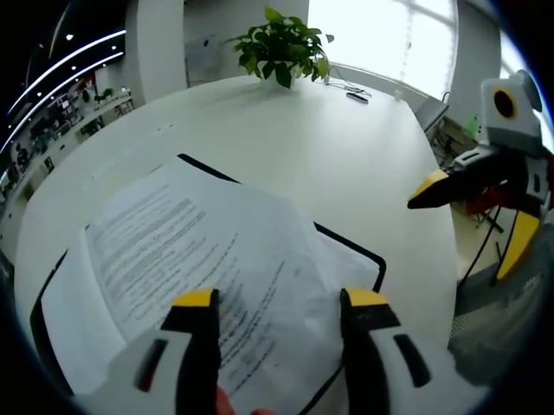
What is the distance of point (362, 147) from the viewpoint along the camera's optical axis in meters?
0.303

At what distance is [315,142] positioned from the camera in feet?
0.979

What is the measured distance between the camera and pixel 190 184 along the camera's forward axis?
199 mm

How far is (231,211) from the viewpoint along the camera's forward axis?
0.173 metres

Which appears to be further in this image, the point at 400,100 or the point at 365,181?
the point at 400,100

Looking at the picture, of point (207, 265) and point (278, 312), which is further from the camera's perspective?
point (207, 265)

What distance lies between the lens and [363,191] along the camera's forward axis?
0.710ft

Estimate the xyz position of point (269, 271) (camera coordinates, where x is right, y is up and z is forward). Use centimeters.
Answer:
(-0.7, -4.8, 13.1)

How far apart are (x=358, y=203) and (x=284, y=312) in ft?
0.491

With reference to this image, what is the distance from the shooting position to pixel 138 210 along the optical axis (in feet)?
0.545

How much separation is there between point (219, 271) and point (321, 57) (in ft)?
2.529

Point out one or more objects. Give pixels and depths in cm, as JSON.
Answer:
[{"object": "printed page", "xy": [200, 242], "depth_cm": 14.7}]

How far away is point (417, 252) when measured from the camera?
15.5 centimetres

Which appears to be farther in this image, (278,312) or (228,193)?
(228,193)

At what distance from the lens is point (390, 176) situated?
246 millimetres

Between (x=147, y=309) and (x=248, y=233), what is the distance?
11.2 centimetres

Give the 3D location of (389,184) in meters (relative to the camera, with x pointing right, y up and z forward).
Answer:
(0.162, 0.034, 0.232)

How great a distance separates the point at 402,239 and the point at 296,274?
132 millimetres
